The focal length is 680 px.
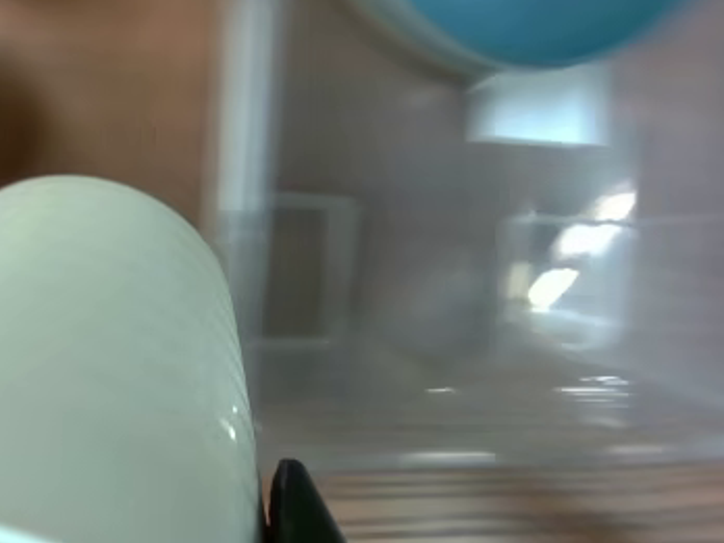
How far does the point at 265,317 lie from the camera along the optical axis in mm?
341

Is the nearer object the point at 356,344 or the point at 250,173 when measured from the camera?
the point at 250,173

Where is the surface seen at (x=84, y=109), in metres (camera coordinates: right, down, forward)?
(-0.130, -0.076, 0.300)

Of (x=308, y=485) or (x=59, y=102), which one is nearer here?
(x=308, y=485)

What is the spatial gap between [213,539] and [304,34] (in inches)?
12.05

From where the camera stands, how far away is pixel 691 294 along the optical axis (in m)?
0.440

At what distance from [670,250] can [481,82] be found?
15.9 cm

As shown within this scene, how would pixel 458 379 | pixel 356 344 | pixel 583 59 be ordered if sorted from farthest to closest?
pixel 458 379, pixel 356 344, pixel 583 59

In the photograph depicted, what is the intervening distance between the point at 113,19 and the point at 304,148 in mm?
111

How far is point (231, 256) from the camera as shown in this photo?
333 mm

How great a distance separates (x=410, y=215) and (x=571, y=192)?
9.9cm

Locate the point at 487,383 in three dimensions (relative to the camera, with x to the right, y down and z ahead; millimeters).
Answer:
(68, 62, 392)

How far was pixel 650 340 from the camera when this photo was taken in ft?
1.413

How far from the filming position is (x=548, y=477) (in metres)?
0.413

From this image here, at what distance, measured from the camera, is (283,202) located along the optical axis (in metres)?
0.339

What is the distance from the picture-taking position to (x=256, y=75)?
0.329 meters

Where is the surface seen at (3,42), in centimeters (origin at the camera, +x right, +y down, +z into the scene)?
(-16.3, -10.4, 28.4)

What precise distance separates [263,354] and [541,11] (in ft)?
0.730

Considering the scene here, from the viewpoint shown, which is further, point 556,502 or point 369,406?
point 556,502

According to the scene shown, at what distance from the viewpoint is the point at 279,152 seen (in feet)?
1.104

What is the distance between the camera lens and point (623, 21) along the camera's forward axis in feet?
1.090

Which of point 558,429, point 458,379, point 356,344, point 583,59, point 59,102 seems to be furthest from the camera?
point 558,429

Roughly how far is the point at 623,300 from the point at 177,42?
0.291 metres
